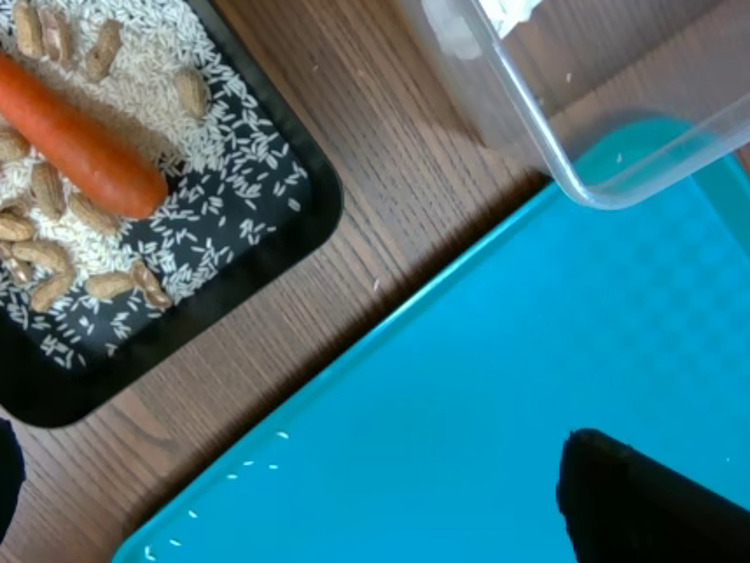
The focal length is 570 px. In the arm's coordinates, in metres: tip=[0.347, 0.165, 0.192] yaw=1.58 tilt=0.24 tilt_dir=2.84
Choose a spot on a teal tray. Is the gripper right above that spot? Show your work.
Teal tray: pixel (642, 324)
Going straight down, the gripper lands at: (261, 228)
Gap right in the picture ≈ 0.209 m
Gap up in the picture ≈ -0.054 m
Picture right, in the arm's axes = (cos(yaw), sin(yaw)) = (cos(1.58), sin(1.58)) = (-0.009, 1.000)
Picture up, in the arm's axes = (-sin(yaw), cos(yaw)) = (-1.000, -0.009)
Move = gap right · picture right + gap up · picture up = 0.209 · (-0.009, 1.000) + (-0.054) · (-1.000, -0.009) = (0.052, 0.209) m
Target = tip + move = (0.347, 0.165) + (0.052, 0.209) = (0.399, 0.374) m
Distance to move = √(0.052² + 0.209²) = 0.215 m
Lined up (within 0.02 m)? 0.215 ≥ 0.02, so no
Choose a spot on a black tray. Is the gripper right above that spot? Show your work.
Black tray: pixel (42, 394)
Going straight down, the gripper lands at: (261, 228)
Gap right in the picture ≈ -0.110 m
Gap up in the picture ≈ -0.081 m
Picture right, in the arm's axes = (cos(yaw), sin(yaw)) = (cos(1.58), sin(1.58)) = (-0.009, 1.000)
Picture up, in the arm's axes = (-sin(yaw), cos(yaw)) = (-1.000, -0.009)
Move = gap right · picture right + gap up · picture up = -0.110 · (-0.009, 1.000) + (-0.081) · (-1.000, -0.009) = (0.082, -0.109) m
Target = tip + move = (0.347, 0.165) + (0.082, -0.109) = (0.429, 0.056) m
Distance to move = √(0.082² + (-0.109)²) = 0.136 m
Lined up (within 0.02 m)? 0.136 ≥ 0.02, so no
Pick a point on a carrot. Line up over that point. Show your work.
Carrot: pixel (93, 158)
Going straight down, the gripper lands at: (261, 228)
Gap right in the picture ≈ -0.074 m
Gap up in the picture ≈ 0.037 m
Picture right, in the arm's axes = (cos(yaw), sin(yaw)) = (cos(1.58), sin(1.58)) = (-0.009, 1.000)
Picture up, in the arm's axes = (-sin(yaw), cos(yaw)) = (-1.000, -0.009)
Move = gap right · picture right + gap up · picture up = -0.074 · (-0.009, 1.000) + 0.037 · (-1.000, -0.009) = (-0.036, -0.074) m
Target = tip + move = (0.347, 0.165) + (-0.036, -0.074) = (0.311, 0.091) m
Distance to move = √((-0.036)² + (-0.074)²) = 0.082 m
Lined up before the move (within 0.02 m)? 0.082 ≥ 0.02, so no
